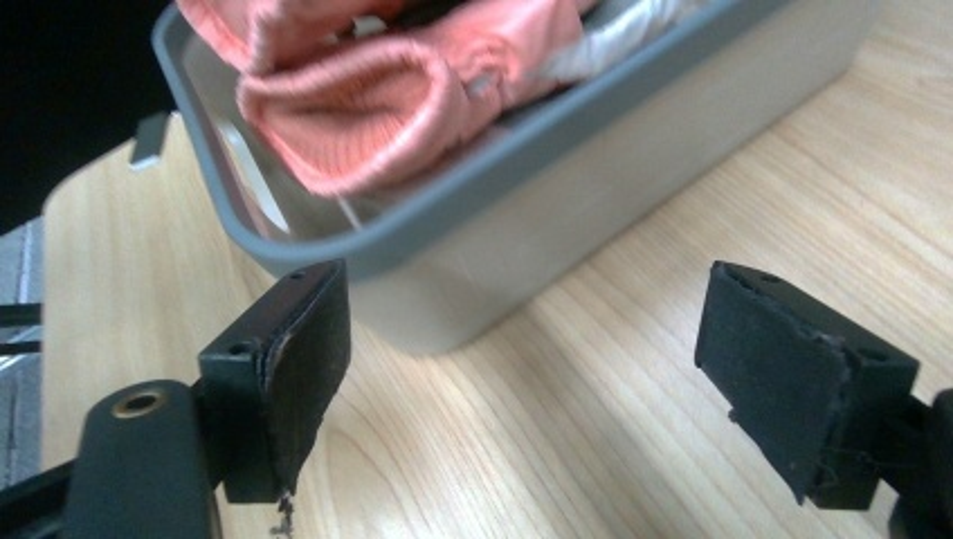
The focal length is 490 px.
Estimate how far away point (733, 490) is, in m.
0.15
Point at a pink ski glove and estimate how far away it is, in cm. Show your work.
Pixel: (358, 117)
Edge pixels: (272, 146), (566, 47)
Size in the image = √((566 - 272)² + (146 - 47)²) = 310 px
Physical size ≈ 10.8 cm
Distance from the camera = focal length × physical size / size in the image = 490 × 10.8 / 310 = 17.1 cm
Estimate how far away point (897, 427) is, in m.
0.06
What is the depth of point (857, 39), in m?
0.19
